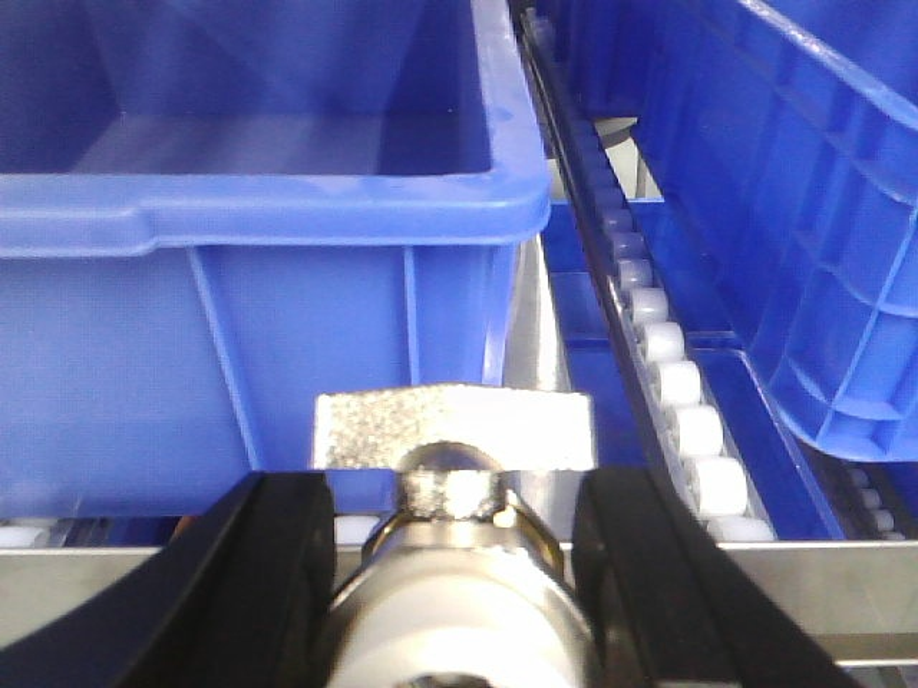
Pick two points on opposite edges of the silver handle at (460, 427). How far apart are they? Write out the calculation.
Physical size: about 4.6 cm
Endpoints: (314, 430), (592, 425)
Size in the image = sqrt((592 - 314)^2 + (430 - 425)^2) = 278 px
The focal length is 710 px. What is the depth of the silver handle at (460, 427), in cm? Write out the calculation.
Depth = focal length * physical size / size in the image = 710 * 4.6 / 278 = 11.7 cm
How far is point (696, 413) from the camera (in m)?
0.361
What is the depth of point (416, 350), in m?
0.252
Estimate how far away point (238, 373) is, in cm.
26.0
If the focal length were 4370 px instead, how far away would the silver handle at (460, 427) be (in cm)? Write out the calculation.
Depth = focal length * physical size / size in the image = 4370 * 4.6 / 278 = 72.3 cm
